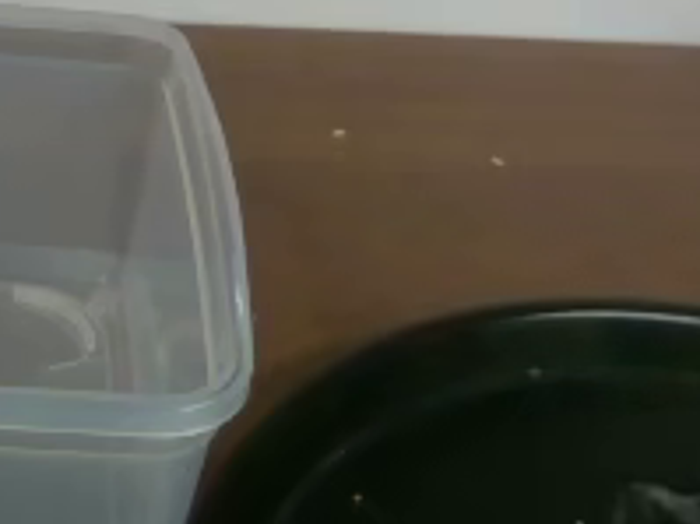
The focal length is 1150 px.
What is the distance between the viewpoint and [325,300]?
426mm

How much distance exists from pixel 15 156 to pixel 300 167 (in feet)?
0.531

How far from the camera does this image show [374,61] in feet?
2.027

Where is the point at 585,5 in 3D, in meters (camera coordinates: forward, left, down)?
(0.698, -0.131, -0.149)

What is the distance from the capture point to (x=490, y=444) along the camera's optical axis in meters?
0.379

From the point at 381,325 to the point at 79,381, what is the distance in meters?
0.116

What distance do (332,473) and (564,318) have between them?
111 mm

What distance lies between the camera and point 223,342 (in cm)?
23.9

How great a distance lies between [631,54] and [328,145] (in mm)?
238

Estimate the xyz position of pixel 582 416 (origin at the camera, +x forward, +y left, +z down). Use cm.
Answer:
(40.0, -7.0, 4.8)

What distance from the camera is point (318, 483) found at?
0.344m

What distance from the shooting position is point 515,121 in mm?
586

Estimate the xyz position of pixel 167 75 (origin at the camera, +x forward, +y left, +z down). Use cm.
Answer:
(34.5, 5.5, -5.7)

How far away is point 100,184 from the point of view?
15.04 inches

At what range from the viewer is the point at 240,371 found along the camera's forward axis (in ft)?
0.738

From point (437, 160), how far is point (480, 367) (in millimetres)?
160

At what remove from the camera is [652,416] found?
40.8 cm
